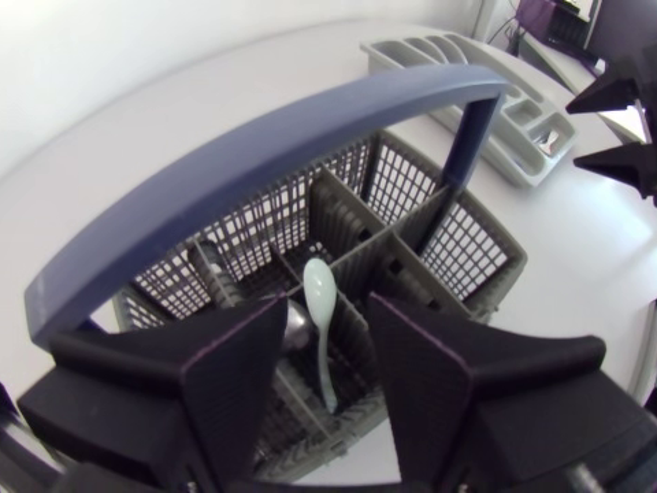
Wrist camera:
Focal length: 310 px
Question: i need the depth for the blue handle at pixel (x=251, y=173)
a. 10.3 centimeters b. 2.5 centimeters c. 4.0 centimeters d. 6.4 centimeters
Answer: d

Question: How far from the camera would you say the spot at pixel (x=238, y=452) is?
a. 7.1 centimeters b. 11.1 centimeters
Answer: a

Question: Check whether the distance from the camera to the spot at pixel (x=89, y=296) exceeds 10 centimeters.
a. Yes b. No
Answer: b

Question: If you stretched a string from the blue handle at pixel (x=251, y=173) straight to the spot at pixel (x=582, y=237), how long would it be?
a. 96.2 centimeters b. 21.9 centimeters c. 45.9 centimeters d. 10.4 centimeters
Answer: c

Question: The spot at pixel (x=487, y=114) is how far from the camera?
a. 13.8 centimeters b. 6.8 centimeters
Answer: a

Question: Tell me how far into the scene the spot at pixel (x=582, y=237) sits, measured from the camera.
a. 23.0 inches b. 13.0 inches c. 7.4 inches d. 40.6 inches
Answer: b

